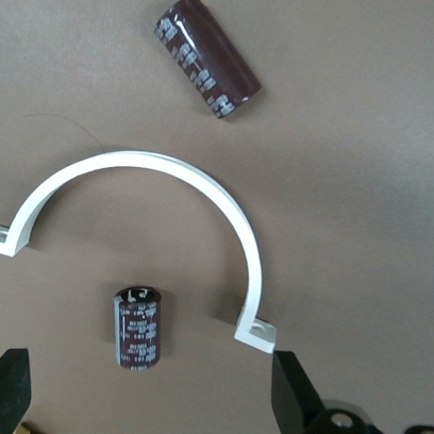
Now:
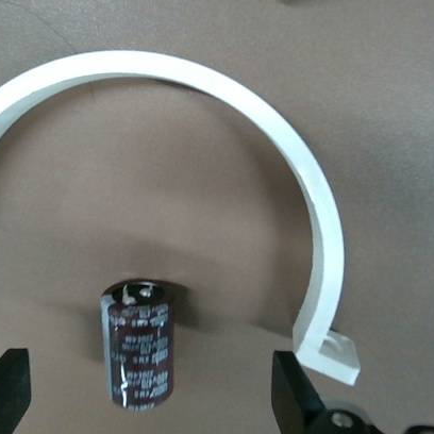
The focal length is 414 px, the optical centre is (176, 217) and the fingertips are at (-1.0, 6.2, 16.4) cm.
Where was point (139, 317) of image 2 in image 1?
[138, 309]
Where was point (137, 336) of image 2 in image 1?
[137, 321]
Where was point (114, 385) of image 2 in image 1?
[121, 353]
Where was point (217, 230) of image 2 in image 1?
[188, 256]
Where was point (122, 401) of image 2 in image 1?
[126, 364]
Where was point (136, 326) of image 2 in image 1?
[136, 315]
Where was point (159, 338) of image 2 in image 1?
[150, 323]
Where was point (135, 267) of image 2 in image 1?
[136, 279]
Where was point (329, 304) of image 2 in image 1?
[254, 302]
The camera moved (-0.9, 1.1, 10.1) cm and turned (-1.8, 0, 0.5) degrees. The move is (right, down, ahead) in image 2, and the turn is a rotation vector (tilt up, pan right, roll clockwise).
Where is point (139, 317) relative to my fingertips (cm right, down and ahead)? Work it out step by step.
In image 1: (138, 309)
Lens distortion: small
Without the rotation = (138, 309) rotated by (1.8, 0, -0.5) degrees = (139, 296)
Parallax in y = 296 − 317 = -21 px
Pixels from centre = 296 − 217 = 79 px
Depth = (focal length × move down − pixels from centre × move ahead) / parallax = (414 × 1.1 − 79 × 10.1) / (-21) = (455.4 − 797.9) / (-21) = -342.5 / (-21) = 16.3 cm
Right of the camera = (x − centre x) × depth / focal length = (139 − 176) × 16.3 / 414 = -1.5 cm
Down from the camera = (y − centre y) × depth / focal length = (317 − 217) × 16.3 / 414 = 3.9 cm
From the fingertips = (right, down, depth) − fingertips = (-1.5, 3.9, 16.3) − (-1.0, 6.2, 16.4) = (-0.5, -2.3, -0.1) cm
Between the fingers? no
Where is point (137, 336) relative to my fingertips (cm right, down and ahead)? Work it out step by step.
In image 1: (137, 321)
Lens distortion: small
Without the rotation = (137, 321) rotated by (1.8, 0, -0.5) degrees = (138, 308)
Parallax in y = 308 − 336 = -28 px
Pixels from centre = 308 − 217 = 91 px
Depth = (focal length × move down − pixels from centre × move ahead) / parallax = (414 × 1.1 − 91 × 10.1) / (-28) = (455.4 − 919.1) / (-28) = -463.7 / (-28) = 16.6 cm
Right of the camera = (x − centre x) × depth / focal length = (137 − 176) × 16.6 / 414 = -1.6 cm
Down from the camera = (y − centre y) × depth / focal length = (336 − 217) × 16.6 / 414 = 4.8 cm
From the fingertips = (right, down, depth) − fingertips = (-1.6, 4.8, 16.6) − (-1.0, 6.2, 16.4) = (-0.6, -1.4, 0.2) cm
Between the fingers? maybe
